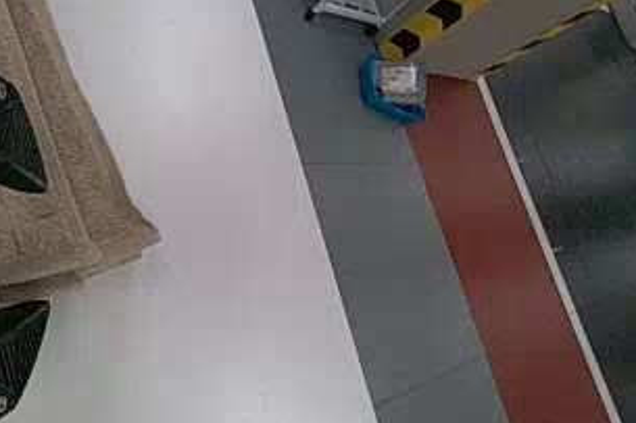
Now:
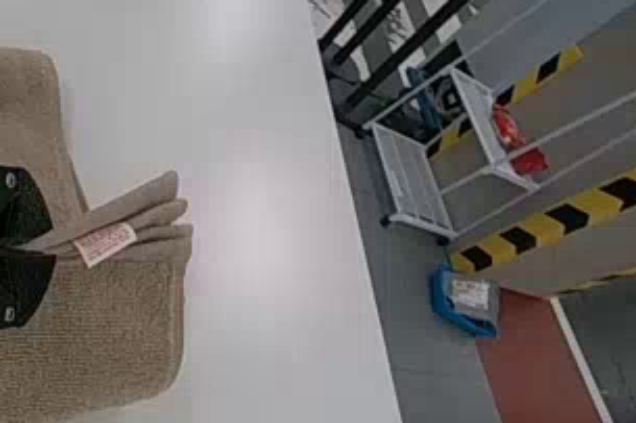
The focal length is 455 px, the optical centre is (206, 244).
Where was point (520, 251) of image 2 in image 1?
[446, 25]
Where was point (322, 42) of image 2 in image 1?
out of view
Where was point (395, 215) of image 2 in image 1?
[318, 5]
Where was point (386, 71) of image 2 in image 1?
out of view
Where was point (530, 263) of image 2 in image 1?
[456, 37]
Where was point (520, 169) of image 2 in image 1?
out of view
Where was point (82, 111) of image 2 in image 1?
out of view
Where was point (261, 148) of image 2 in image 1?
out of view
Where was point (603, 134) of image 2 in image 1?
out of view
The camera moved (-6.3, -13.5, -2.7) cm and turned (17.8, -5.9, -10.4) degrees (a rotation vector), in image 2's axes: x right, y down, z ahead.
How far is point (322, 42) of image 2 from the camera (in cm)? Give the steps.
In image 1: out of view, so can't triangulate
Depth by eye ≈ 214.8 cm
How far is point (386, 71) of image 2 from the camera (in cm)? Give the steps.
In image 1: out of view, so can't triangulate
Depth by eye ≈ 211.1 cm
